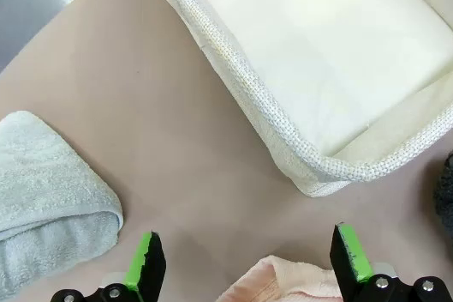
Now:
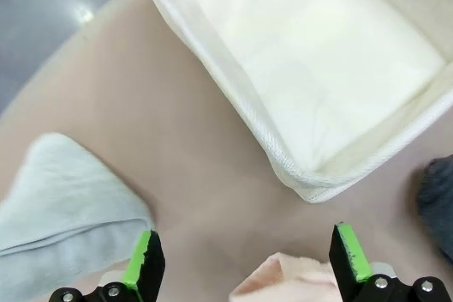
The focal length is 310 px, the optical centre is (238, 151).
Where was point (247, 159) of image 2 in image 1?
[237, 144]
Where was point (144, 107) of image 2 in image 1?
[119, 83]
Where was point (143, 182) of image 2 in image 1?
[115, 169]
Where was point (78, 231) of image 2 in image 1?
[29, 226]
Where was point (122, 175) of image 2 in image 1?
[92, 160]
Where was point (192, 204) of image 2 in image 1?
[170, 196]
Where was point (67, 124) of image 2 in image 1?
[34, 103]
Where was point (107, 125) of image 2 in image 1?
[77, 103]
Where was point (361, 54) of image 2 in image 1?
[371, 29]
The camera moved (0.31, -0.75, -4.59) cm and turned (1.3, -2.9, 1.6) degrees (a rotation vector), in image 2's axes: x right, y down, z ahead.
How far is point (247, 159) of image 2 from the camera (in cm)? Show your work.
Match in image 1: (237, 144)
Lens distortion: small
Without the rotation = (237, 144) rotated by (-1.3, 2.9, -1.6) degrees = (253, 151)
Disparity in y = 151 − 159 = -8 px, too small to triangulate
Depth by eye ≈ 29.6 cm
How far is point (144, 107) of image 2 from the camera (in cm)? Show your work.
Match in image 1: (119, 83)
Lens distortion: too large to triangulate
Depth by eye ≈ 32.4 cm
